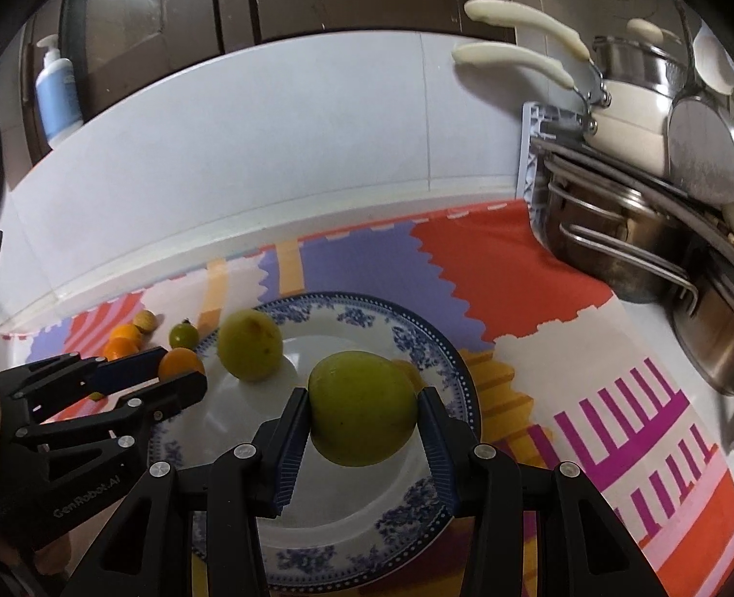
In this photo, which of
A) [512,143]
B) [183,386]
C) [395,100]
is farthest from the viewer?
[512,143]

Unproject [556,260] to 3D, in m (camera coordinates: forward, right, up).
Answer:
(0.271, 0.201, 0.042)

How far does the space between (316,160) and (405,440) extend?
0.286 metres

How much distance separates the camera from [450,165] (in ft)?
1.077

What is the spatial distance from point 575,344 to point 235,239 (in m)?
0.351

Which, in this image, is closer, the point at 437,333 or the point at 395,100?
the point at 437,333

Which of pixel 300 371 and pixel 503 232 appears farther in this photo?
pixel 503 232

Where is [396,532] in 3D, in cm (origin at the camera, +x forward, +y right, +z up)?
(10.8, 1.4, -10.9)

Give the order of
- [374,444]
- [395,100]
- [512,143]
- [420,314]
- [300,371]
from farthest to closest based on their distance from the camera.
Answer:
[512,143] → [395,100] → [420,314] → [300,371] → [374,444]

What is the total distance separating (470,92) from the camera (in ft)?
0.891

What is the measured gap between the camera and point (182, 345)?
0.713 feet

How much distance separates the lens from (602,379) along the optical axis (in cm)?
16.6

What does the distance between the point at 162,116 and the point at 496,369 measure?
1.273 feet

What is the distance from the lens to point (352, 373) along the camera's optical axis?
10.3 centimetres

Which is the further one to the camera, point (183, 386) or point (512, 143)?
point (512, 143)

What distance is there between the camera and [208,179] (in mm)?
274

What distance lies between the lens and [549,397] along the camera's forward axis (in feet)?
0.544

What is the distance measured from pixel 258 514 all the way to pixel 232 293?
0.268 m

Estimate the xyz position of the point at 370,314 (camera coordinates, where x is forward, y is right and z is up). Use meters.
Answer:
(0.230, 0.002, -0.012)

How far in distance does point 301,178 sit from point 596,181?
29.7 centimetres

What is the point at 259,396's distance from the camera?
18.7cm

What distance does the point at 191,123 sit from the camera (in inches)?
9.11

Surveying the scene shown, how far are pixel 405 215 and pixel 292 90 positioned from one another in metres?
0.191
